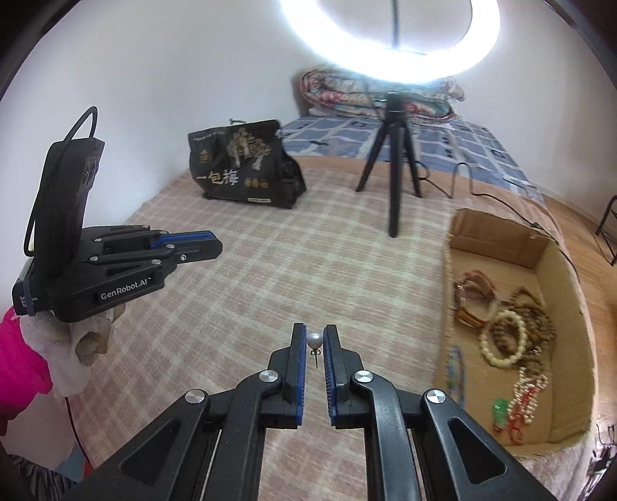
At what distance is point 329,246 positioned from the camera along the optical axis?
12.36 inches

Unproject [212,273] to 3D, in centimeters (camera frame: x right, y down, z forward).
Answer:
(-13.2, 0.7, 30.5)

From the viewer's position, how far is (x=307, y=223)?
1.166 feet

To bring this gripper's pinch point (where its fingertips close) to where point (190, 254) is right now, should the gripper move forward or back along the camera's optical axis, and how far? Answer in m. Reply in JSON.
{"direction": "forward", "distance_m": 0.039}

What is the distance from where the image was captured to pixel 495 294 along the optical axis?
196 millimetres

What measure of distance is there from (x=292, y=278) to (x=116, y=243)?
0.197m

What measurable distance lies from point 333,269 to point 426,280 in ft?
0.370

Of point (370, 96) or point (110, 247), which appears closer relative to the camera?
point (110, 247)

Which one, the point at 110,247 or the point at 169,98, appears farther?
the point at 169,98

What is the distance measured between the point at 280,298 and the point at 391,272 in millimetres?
133

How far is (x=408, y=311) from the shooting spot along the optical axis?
0.232 metres

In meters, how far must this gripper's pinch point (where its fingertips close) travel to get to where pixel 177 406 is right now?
0.085

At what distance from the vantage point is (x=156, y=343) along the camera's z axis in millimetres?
235

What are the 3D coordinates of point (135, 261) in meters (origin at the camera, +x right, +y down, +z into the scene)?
(-0.113, -0.004, 0.124)

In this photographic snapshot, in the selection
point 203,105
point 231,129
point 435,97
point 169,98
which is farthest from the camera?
point 435,97

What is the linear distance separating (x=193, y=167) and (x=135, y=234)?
1.085 feet

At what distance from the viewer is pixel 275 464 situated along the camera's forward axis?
5.70 inches

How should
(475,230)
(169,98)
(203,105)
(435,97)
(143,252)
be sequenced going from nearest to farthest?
1. (143,252)
2. (475,230)
3. (169,98)
4. (203,105)
5. (435,97)

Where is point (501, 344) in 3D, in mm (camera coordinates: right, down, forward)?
(196, 78, 175)

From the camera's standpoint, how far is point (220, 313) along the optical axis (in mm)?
258

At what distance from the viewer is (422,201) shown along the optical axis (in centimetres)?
37.3

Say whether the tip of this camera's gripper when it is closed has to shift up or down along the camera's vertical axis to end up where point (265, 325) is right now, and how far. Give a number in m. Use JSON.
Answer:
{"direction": "down", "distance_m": 0.023}

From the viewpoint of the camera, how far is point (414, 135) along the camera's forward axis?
2.352 feet

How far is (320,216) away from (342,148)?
0.362 metres

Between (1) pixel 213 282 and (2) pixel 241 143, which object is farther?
(2) pixel 241 143

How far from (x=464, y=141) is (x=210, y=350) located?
1047 mm

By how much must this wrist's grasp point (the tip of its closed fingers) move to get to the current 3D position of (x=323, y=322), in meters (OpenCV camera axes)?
(0.013, 0.019, 0.108)
